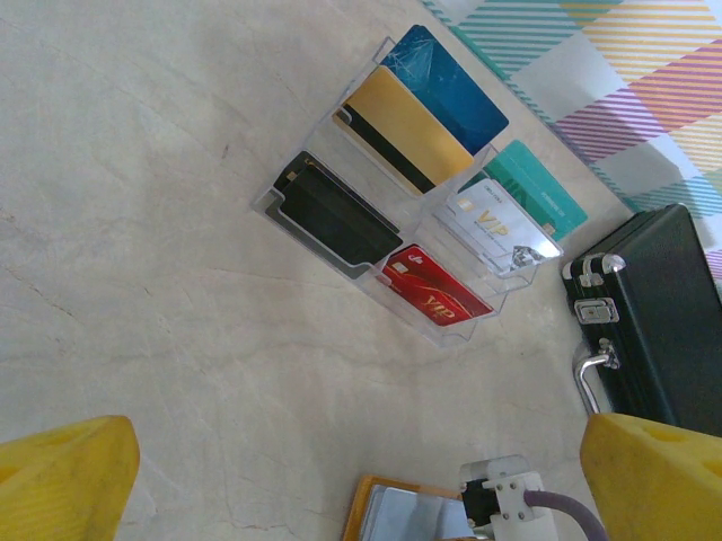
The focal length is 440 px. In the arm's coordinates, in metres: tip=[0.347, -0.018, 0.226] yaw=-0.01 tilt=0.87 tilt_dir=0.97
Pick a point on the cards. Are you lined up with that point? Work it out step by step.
Cards: pixel (423, 102)
Where the gripper would land if lowered vertically: (163, 400)
Gap right in the image ≈ 0.117 m
Gap up in the image ≈ 0.182 m
Image right, in the arm's axes = (cos(yaw), sin(yaw)) = (cos(-0.01), sin(-0.01)) = (1.000, -0.010)
Image up, in the arm's axes = (-sin(yaw), cos(yaw)) = (0.010, 1.000)
Move = gap right × image right + gap up × image up = 0.117 × (1.000, -0.010) + 0.182 × (0.010, 1.000) = (0.119, 0.181) m
Target = tip + move = (0.347, -0.018) + (0.119, 0.181) = (0.466, 0.163) m
Distance to move = √(0.119² + 0.181²) = 0.217 m
Lined up (within 0.02 m)? 0.217 ≥ 0.02, so no
